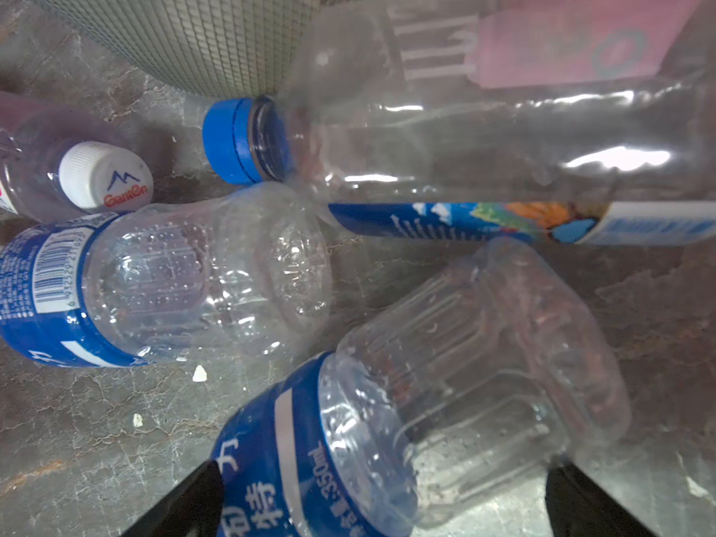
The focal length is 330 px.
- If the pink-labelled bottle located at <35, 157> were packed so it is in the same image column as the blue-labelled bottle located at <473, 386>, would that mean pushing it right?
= yes
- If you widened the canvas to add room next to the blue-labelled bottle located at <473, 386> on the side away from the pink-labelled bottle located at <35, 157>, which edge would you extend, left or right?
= right
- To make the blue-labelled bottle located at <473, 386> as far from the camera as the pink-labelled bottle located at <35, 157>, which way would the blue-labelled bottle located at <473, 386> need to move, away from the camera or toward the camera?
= away from the camera
